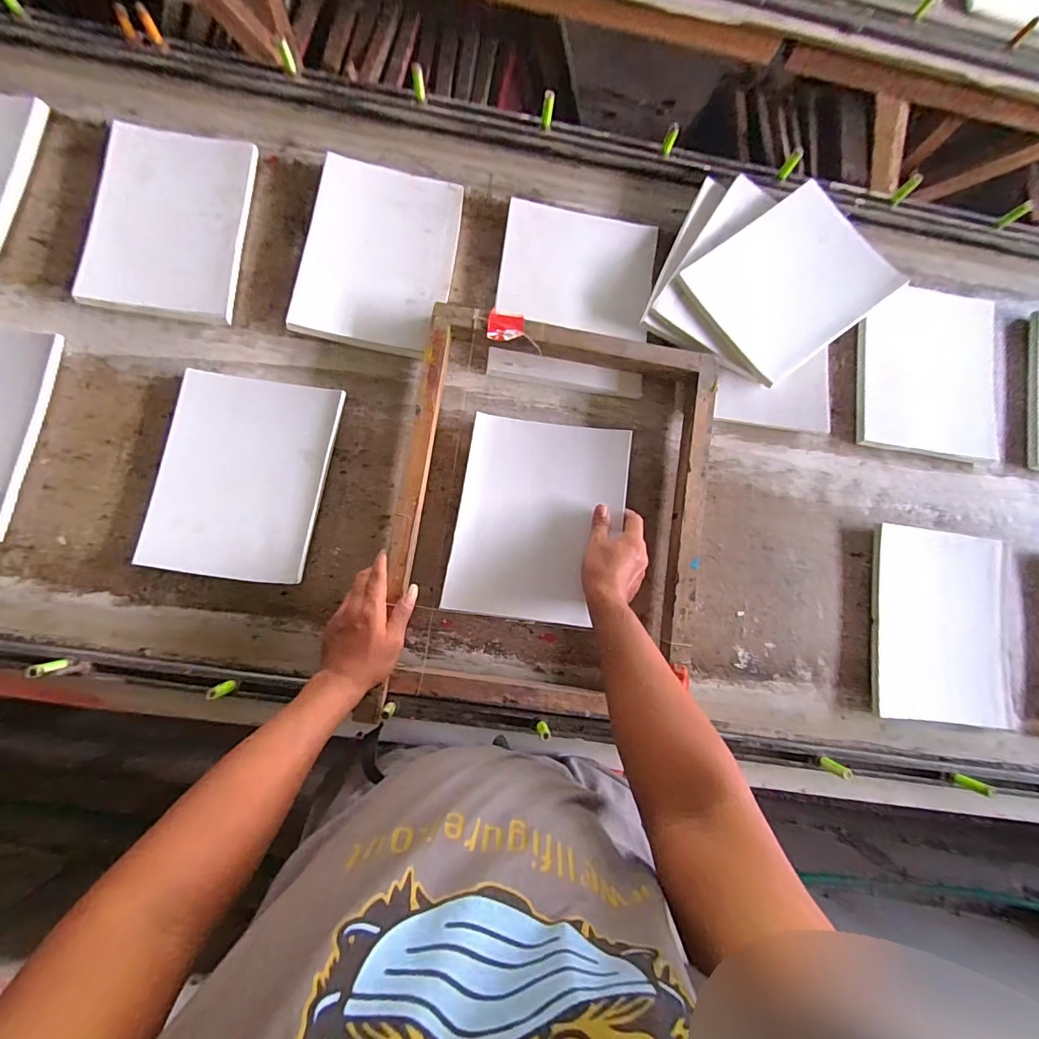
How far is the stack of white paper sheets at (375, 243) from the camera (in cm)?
68.0
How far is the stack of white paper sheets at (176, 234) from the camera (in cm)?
65.5
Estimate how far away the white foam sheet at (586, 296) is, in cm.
69.9
